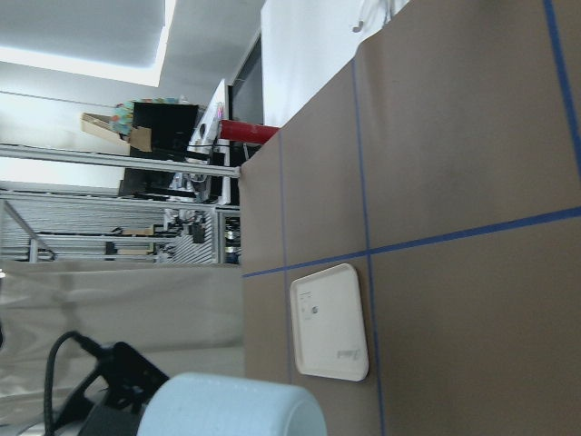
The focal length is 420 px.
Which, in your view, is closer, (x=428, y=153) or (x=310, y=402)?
(x=310, y=402)

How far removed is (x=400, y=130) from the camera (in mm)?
707

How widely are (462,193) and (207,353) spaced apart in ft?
5.44

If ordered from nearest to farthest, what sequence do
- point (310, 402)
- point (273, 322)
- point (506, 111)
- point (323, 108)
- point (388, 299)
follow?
point (310, 402) → point (506, 111) → point (388, 299) → point (323, 108) → point (273, 322)

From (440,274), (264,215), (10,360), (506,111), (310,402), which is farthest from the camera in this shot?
(10,360)

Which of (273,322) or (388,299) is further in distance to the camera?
(273,322)

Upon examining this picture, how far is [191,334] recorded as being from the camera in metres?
1.95

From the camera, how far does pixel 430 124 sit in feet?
2.10

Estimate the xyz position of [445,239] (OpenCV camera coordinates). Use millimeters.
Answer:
(221, 33, 604)

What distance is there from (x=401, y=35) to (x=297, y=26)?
750 millimetres

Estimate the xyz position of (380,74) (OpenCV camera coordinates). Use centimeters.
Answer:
(16.3, -25.8, 76.5)

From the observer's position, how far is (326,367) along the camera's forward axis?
905 millimetres

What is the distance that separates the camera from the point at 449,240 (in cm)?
59.7

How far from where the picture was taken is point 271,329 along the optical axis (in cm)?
121.1

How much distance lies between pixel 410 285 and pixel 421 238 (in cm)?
7.9

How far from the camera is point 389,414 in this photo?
704 mm

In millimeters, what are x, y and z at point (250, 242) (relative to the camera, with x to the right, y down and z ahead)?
(-141, 87, 1430)

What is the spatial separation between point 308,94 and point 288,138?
0.21 m

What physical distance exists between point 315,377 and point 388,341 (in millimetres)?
307

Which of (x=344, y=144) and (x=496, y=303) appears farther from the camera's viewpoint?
(x=344, y=144)

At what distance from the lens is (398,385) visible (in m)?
0.69

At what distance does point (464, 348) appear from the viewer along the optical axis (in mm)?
565

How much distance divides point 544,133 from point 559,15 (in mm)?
129
